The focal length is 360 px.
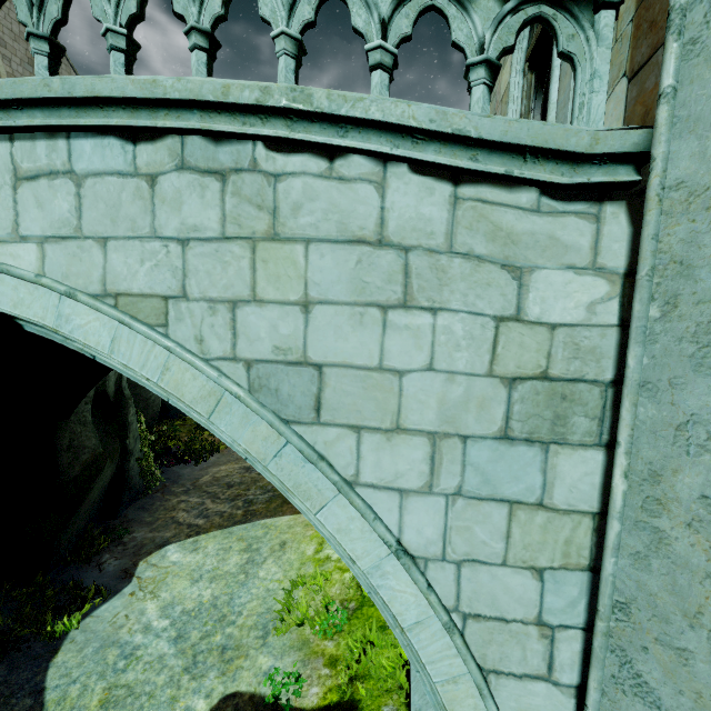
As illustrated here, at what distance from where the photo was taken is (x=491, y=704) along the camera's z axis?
2.47 metres

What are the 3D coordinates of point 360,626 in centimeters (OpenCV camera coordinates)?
(7, 391, 514)

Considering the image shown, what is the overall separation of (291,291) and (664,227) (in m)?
2.10

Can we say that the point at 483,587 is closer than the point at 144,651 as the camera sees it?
Yes

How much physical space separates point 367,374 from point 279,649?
18.1 feet

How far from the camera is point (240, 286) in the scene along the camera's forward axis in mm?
2516

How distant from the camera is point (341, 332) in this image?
8.02 ft

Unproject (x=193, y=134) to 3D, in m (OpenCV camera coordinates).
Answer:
(-1.12, -1.52, 2.45)

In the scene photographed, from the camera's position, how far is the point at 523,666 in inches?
97.7

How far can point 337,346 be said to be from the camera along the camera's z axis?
2459 mm

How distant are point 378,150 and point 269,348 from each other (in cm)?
147

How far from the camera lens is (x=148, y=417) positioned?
11.1m

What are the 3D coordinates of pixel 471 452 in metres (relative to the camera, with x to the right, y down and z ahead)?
(0.78, 0.65, 2.39)

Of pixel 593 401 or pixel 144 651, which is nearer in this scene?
pixel 593 401

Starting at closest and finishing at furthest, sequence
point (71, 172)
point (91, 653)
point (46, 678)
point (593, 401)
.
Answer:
point (593, 401) → point (71, 172) → point (46, 678) → point (91, 653)

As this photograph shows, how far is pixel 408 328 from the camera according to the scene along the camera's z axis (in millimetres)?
2371

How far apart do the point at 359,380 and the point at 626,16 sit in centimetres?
315

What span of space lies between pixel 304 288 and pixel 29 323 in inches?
92.5

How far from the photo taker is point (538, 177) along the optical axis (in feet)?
6.80

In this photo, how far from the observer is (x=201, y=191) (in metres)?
2.49

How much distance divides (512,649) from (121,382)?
965 centimetres

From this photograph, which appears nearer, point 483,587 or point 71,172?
point 483,587

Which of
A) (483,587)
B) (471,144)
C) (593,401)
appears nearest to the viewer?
(471,144)
